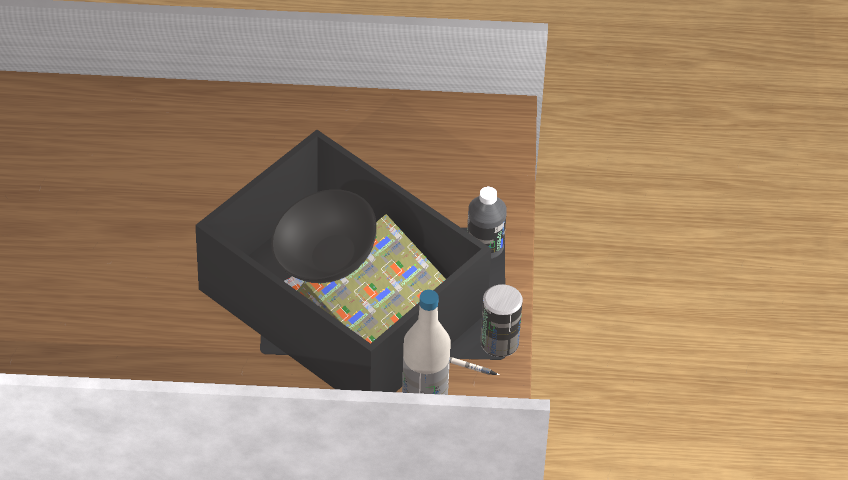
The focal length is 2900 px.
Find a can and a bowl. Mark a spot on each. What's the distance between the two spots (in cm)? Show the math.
Can: at (501, 320), depth ≈ 484.5 cm
Bowl: at (324, 236), depth ≈ 491.9 cm
Difference in the image plane ≈ 33.0 cm
Depth difference = 491.9 - 484.5 = 7.4 cm
Straight-line distance = sqrt(difference in the image plane^2 + depth difference^2) = sqrt(33.0^2 + 7.4^2) = 33.8 cm
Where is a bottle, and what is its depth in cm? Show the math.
Position in the image: (488, 220)
Edge pixels: (468, 221), (505, 223)
Size in the image = sqrt((505 - 468)^2 + (223 - 221)^2) = 37 px
Real size ≈ 6.4 cm
Depth = focal length * real size / size in the image = 2900 * 6.4 / 37 = 501.6 cm
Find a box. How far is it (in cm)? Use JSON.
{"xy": [378, 284], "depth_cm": 491.1}
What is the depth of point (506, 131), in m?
5.27
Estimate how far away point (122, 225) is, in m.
5.10
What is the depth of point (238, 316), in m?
4.96
